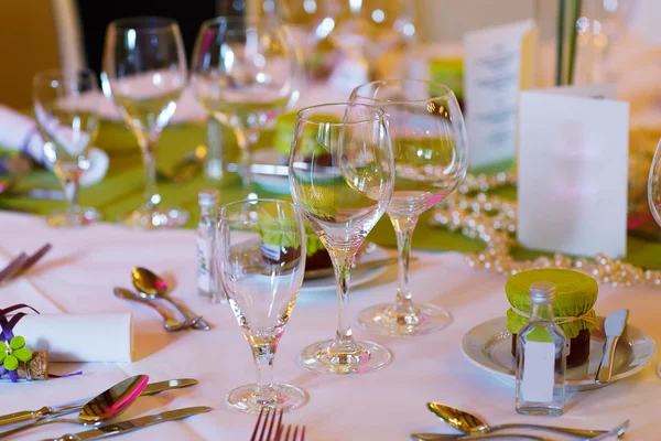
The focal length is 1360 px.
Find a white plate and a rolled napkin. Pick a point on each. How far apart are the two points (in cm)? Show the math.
White plate: at (578, 378), depth ~ 103.9 cm
Rolled napkin: at (79, 336), depth ~ 111.9 cm
Offset in the image plane ~ 39.5 cm
Depth offset = 111.9 - 103.9 = 8.0 cm
Straight-line distance = sqrt(offset in the image plane**2 + depth offset**2) = sqrt(39.5**2 + 8.0**2) = 40.3 cm
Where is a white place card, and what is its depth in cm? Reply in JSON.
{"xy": [572, 171], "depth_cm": 136.5}
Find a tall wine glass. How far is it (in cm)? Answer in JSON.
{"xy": [342, 212], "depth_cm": 105.8}
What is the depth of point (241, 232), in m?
1.018
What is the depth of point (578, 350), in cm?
106.0
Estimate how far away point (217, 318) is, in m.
1.214
